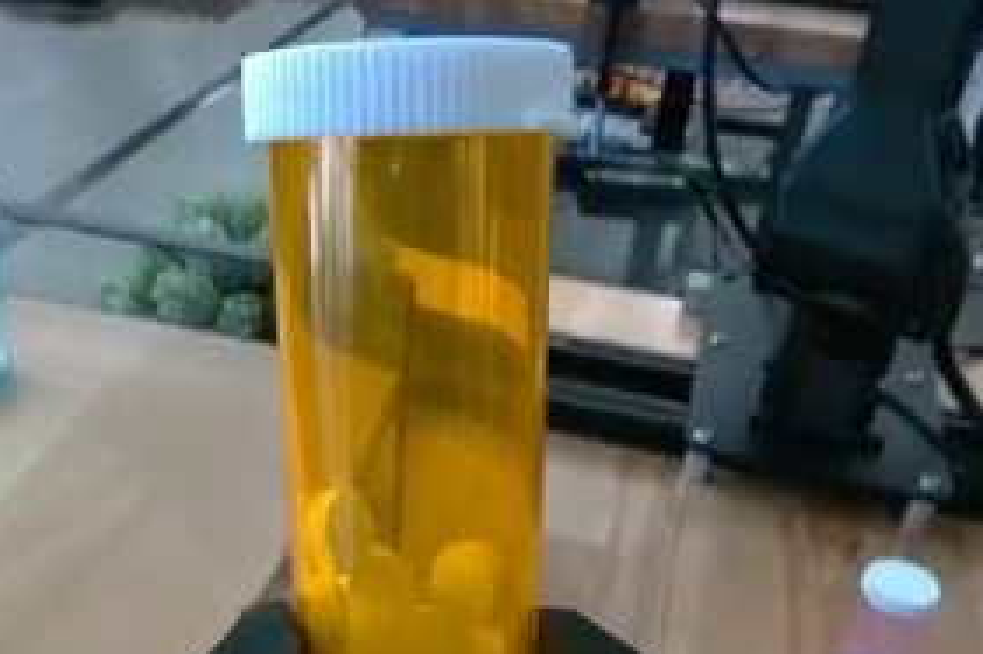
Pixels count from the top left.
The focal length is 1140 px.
Lengthwise, the white cap comes in at around 26 millimeters.
